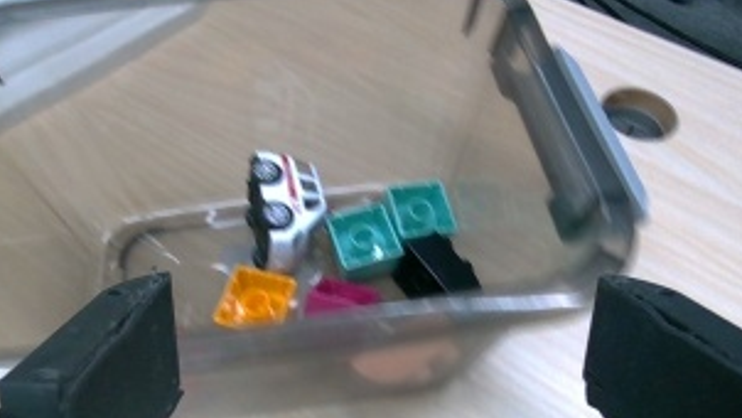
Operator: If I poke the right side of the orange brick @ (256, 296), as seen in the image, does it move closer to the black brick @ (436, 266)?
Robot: no
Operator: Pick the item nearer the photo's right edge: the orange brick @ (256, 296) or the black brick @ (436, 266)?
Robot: the black brick
